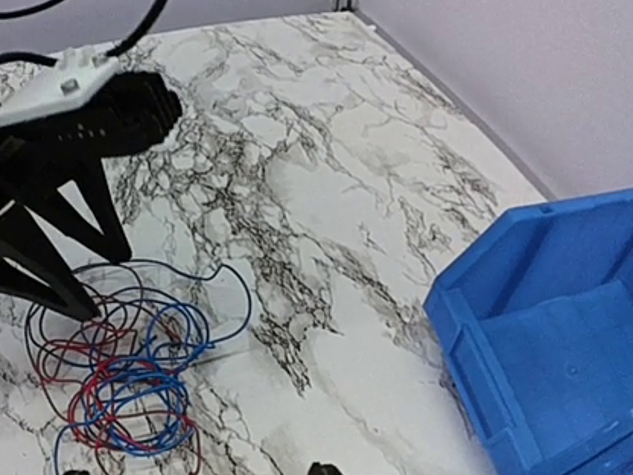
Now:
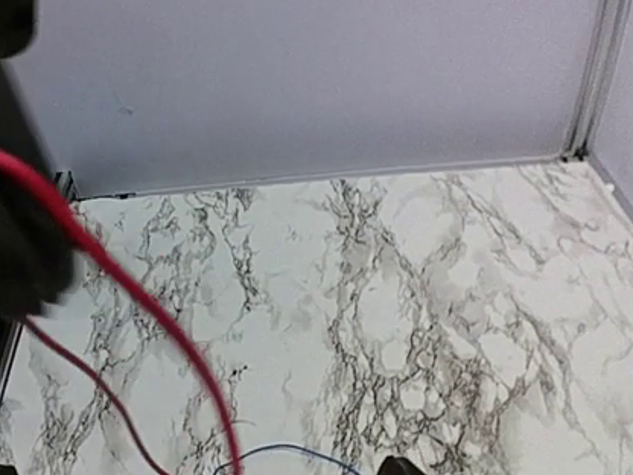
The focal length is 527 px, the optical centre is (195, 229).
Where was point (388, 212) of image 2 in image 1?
[162, 54]
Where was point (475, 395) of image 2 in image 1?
[240, 154]
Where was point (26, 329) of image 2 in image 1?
out of view
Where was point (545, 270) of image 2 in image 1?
[303, 75]
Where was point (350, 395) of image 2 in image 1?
[127, 166]
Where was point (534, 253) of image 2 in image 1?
[293, 66]
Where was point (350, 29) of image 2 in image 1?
out of view
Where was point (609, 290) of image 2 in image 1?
[366, 84]
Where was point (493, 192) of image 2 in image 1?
[257, 33]
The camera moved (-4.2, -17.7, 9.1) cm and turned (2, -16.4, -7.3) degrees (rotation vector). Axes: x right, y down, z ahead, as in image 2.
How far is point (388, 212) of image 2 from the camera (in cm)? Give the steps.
Same point in image 1: (162, 54)
Lens distortion: too large to triangulate
Estimated depth: about 55.7 cm
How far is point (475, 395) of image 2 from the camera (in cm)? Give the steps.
Same point in image 1: (240, 154)
Lens distortion: too large to triangulate
Estimated depth: about 38.2 cm
